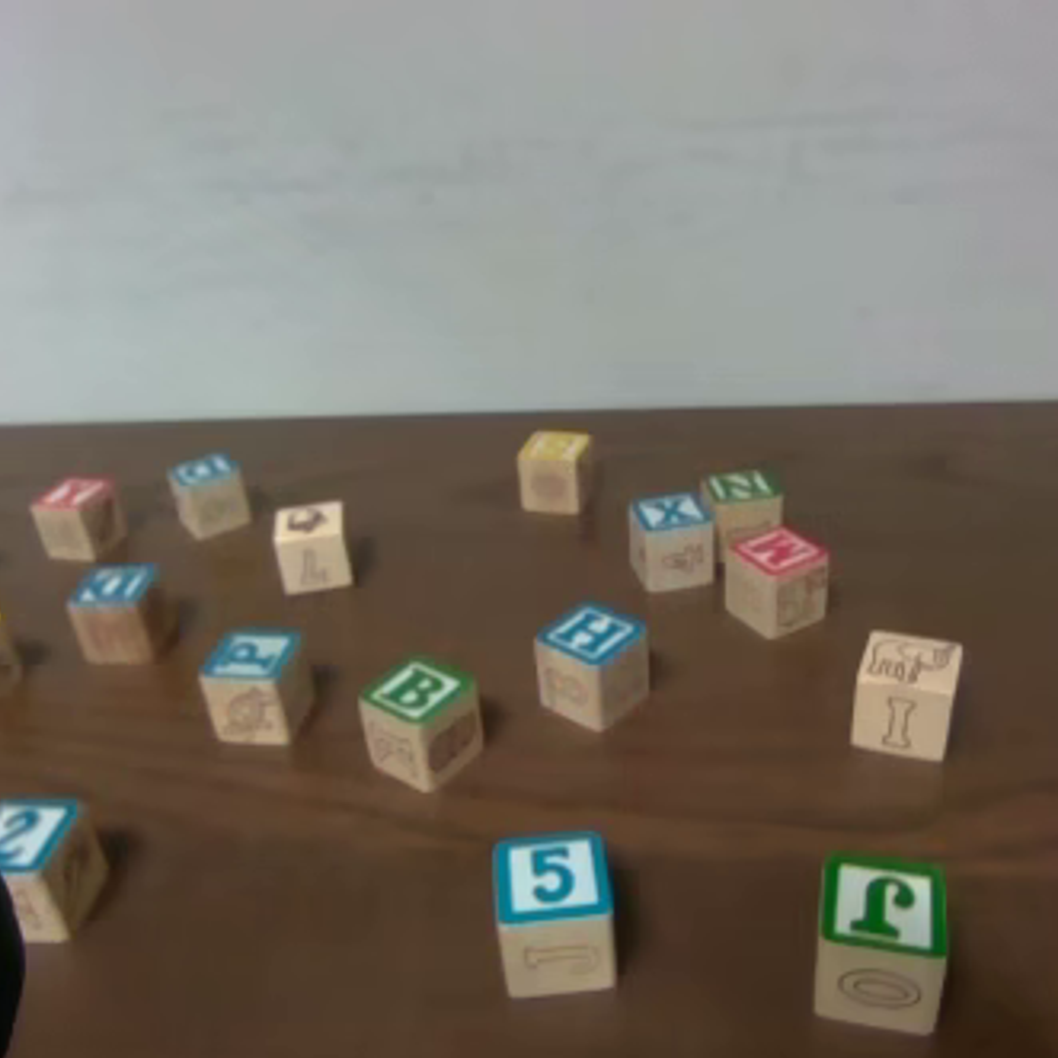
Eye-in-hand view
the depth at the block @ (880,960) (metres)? About 0.252 metres from the camera.
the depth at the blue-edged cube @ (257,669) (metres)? About 0.372 metres from the camera.
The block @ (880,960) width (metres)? roughly 0.031 metres
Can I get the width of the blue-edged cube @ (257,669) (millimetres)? About 39 millimetres across.
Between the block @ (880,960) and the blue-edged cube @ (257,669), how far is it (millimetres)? 227 millimetres or so.
